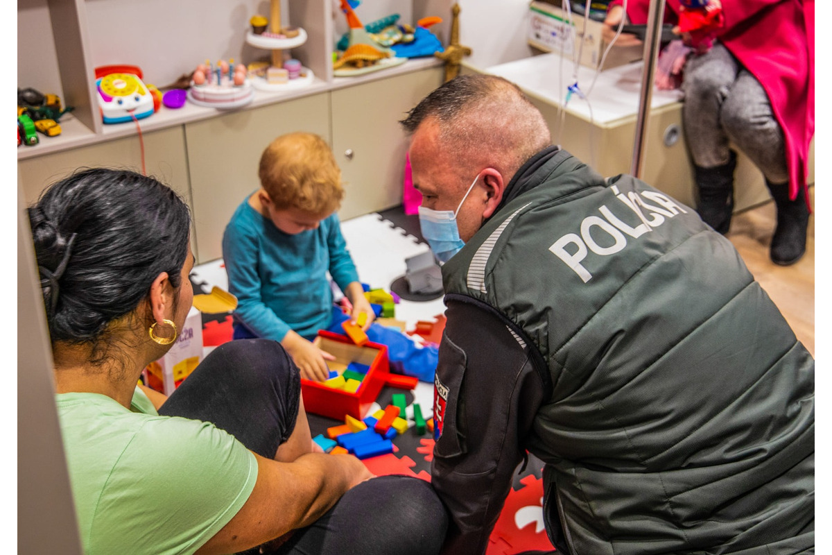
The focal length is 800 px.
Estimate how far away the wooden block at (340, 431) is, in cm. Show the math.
Endpoints: (327, 434), (350, 428)
Physical size ~ 5.6 cm
Size in the image = sqrt((350 - 327)**2 + (434 - 428)**2) = 24 px
Distance from the camera = focal length * physical size / size in the image = 800 * 5.6 / 24 = 186.7 cm
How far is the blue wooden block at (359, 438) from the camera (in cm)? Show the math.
Endpoints: (339, 445), (375, 432)
Physical size ~ 8.8 cm
Size in the image = sqrt((375 - 339)**2 + (445 - 432)**2) = 38 px
Distance from the camera = focal length * physical size / size in the image = 800 * 8.8 / 38 = 185.3 cm
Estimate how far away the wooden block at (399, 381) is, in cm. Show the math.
Endpoints: (385, 378), (417, 384)
Physical size ~ 8.3 cm
Size in the image = sqrt((417 - 385)**2 + (384 - 378)**2) = 33 px
Distance from the camera = focal length * physical size / size in the image = 800 * 8.3 / 33 = 201.2 cm
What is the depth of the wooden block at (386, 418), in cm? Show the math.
Endpoints: (396, 406), (378, 433)
Physical size ~ 7.7 cm
Size in the image = sqrt((396 - 378)**2 + (433 - 406)**2) = 32 px
Distance from the camera = focal length * physical size / size in the image = 800 * 7.7 / 32 = 192.5 cm
